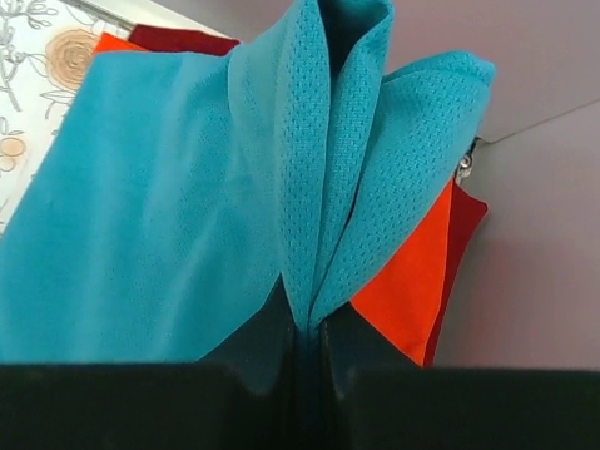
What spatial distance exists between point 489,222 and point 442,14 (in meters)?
0.157

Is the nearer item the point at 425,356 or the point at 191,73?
the point at 191,73

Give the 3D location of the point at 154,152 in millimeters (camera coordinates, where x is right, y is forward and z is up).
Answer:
(-69, 236, 35)

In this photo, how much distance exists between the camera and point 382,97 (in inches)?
4.36

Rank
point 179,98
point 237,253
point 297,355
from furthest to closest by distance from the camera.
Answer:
point 179,98
point 237,253
point 297,355

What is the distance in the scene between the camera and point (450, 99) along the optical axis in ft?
0.338

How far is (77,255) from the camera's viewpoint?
0.732 feet

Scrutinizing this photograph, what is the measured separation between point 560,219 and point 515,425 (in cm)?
28.9

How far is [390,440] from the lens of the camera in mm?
31

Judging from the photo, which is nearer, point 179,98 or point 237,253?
point 237,253

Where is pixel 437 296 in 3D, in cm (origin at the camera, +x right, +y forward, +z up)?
(8.2, 29.0, -4.2)

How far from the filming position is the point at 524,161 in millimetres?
334

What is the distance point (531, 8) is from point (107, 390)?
26.0cm

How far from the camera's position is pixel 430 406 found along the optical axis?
3.2cm

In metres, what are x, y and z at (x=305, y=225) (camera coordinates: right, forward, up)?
(0.001, 0.099, 0.000)

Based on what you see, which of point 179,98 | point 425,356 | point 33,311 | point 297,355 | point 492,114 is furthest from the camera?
point 492,114

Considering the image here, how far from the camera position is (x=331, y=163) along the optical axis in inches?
3.94

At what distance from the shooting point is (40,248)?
0.224 meters

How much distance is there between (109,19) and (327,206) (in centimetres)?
27.6

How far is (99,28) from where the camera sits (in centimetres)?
30.6

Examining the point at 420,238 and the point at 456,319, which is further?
the point at 456,319

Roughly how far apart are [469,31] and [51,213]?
232 mm

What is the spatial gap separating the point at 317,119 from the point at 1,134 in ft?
0.842
